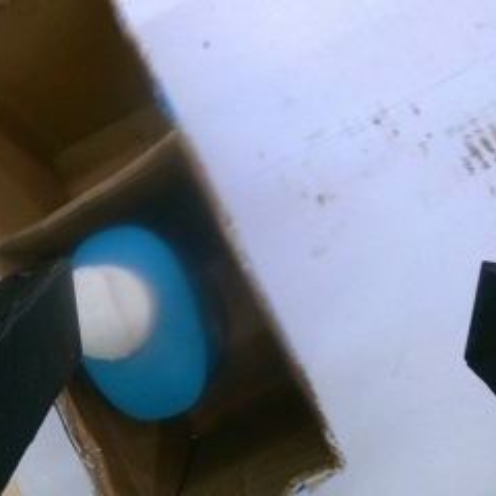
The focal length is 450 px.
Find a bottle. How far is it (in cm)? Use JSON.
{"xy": [172, 346], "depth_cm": 17.6}
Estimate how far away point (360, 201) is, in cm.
34.7
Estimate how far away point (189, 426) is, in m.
0.332
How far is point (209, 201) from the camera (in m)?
0.192
